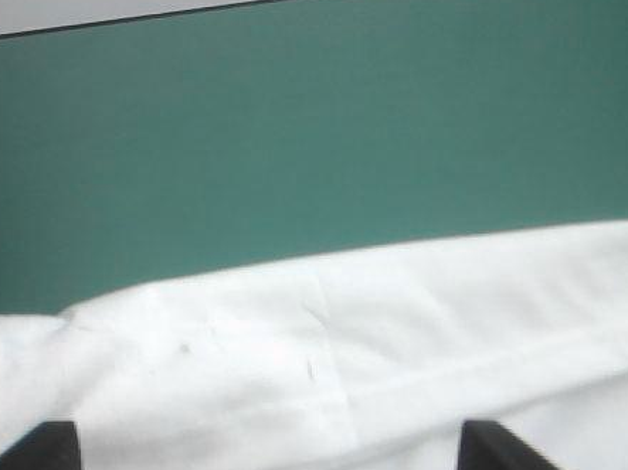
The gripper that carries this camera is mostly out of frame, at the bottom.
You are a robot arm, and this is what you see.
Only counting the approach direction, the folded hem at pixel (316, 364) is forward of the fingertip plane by 0.135 metres.
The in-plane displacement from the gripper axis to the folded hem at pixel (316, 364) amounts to 0.018 metres right and 0.050 metres down.
